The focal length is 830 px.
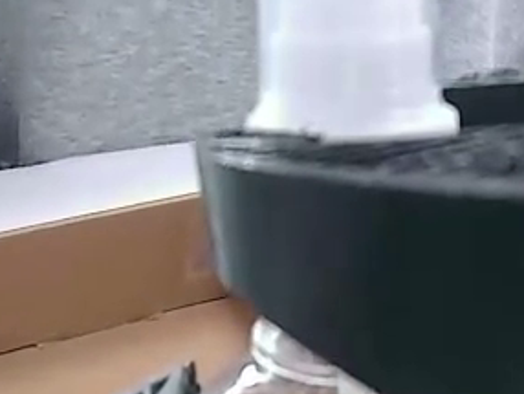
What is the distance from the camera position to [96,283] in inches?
14.87

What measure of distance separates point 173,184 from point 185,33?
94mm

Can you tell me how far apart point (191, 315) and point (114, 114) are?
18.5 cm

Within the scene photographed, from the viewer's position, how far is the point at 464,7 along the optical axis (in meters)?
0.541

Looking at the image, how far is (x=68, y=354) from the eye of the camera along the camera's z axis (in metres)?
0.377

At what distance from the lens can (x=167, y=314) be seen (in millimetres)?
398

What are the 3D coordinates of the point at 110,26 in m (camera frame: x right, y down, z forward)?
(-0.090, -0.101, 0.504)

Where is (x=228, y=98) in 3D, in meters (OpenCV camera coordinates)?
(-0.022, -0.064, 0.544)

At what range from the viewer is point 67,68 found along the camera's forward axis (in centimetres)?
51.4

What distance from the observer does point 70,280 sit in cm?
37.4

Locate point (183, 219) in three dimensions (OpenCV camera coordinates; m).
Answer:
(-0.036, 0.010, 0.379)

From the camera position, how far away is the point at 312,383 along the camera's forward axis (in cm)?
10.5

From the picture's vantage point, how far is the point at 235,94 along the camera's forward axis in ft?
1.784

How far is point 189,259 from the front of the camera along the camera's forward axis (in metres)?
0.387
